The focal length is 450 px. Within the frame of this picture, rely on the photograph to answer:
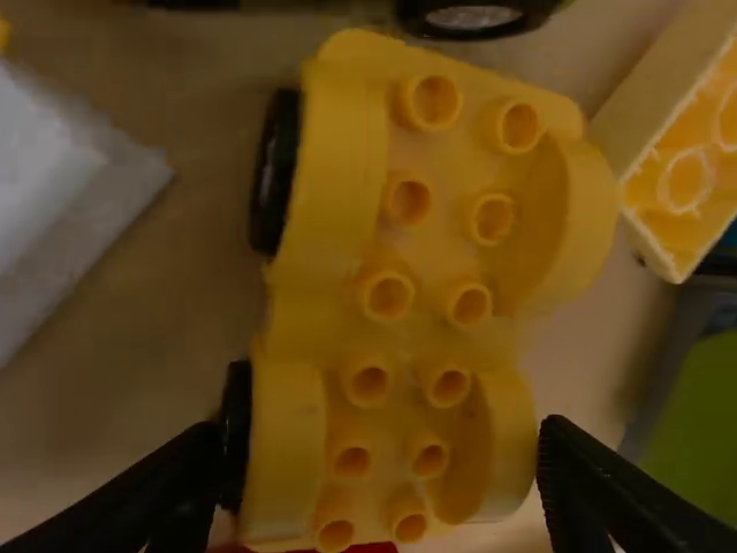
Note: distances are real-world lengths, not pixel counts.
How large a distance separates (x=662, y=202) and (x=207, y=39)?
0.095 m

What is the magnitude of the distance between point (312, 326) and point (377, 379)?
0.015 meters

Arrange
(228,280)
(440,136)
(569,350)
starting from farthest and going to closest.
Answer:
(569,350)
(228,280)
(440,136)

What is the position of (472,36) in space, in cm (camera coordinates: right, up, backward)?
(1.9, 4.8, -8.8)

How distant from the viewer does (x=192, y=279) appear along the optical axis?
0.292 feet

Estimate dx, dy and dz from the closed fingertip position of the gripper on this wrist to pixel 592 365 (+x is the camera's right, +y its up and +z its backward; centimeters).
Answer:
(6.2, 1.0, -3.5)

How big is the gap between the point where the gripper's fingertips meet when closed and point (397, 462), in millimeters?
11

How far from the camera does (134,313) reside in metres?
0.087

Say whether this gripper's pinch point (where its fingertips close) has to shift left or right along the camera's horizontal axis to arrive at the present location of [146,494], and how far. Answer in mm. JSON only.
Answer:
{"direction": "left", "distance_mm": 33}

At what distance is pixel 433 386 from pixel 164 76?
0.073 metres

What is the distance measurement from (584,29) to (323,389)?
9.8 cm

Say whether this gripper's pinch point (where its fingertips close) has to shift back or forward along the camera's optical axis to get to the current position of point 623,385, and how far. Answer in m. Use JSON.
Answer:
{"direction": "forward", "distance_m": 0.041}

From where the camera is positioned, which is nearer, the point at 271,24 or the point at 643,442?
the point at 271,24

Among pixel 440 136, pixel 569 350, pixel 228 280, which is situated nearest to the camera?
pixel 440 136

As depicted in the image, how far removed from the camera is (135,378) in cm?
9.1

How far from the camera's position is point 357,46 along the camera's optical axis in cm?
6.9

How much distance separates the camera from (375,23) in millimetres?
87

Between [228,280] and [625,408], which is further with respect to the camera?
[625,408]

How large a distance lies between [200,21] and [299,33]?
0.017 m

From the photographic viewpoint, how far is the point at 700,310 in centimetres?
12.6

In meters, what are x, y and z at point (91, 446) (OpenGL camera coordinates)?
(-0.059, -0.034, -0.091)

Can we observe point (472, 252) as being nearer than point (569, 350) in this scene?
Yes

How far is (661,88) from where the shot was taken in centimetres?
9.3

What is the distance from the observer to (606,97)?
10.7cm

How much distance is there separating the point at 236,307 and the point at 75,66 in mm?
50

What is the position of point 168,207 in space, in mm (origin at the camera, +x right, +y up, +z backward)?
(-40, 14, -84)

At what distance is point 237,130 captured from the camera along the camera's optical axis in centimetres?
8.4
